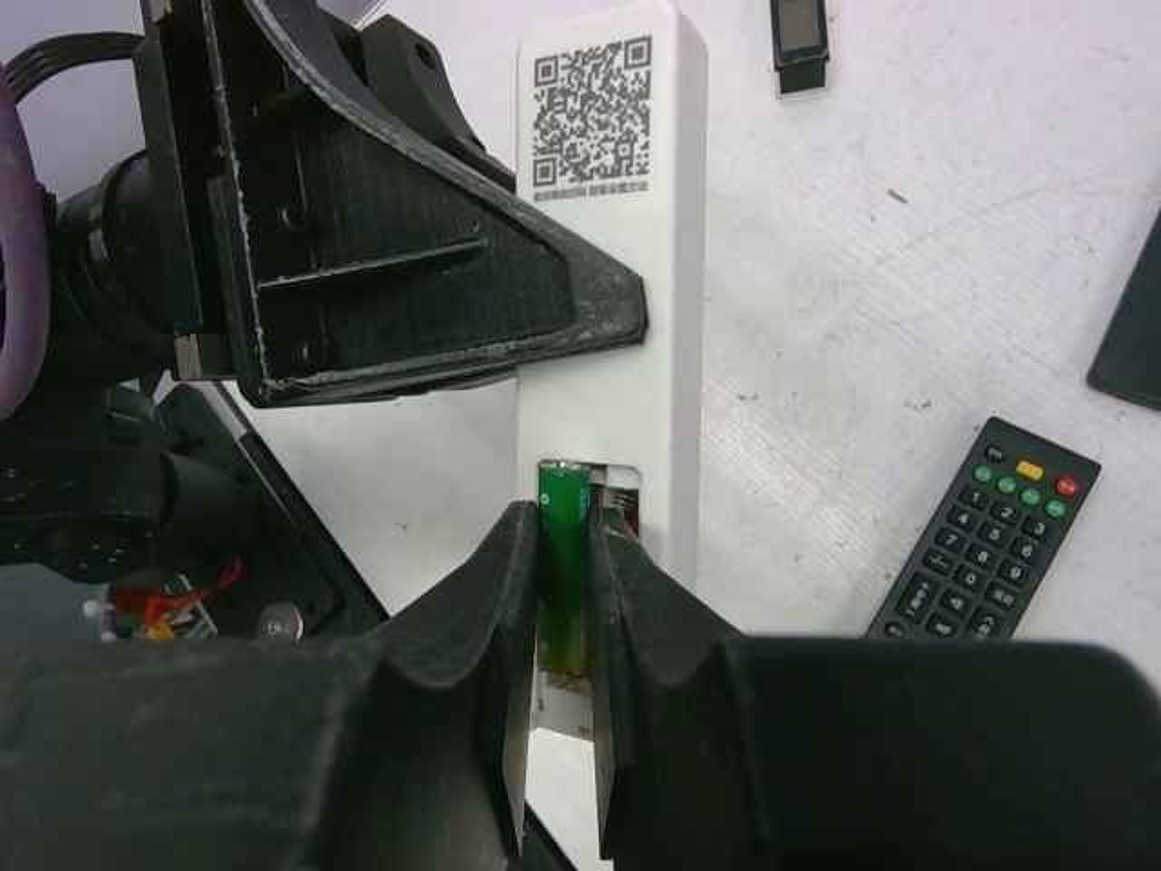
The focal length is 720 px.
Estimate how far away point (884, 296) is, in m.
0.35
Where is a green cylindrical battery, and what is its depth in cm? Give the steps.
Location: (566, 481)
Edge pixels: (562, 674), (565, 461)
Size in pixels = √((565 − 562)² + (674 − 461)²) = 213 px
True size ≈ 4.2 cm
Depth = focal length × true size ÷ size in pixels = 720 × 4.2 ÷ 213 = 14.2 cm
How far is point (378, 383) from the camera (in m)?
0.15
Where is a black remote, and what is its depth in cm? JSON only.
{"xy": [973, 572], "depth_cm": 29.1}
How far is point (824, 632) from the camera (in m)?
0.32
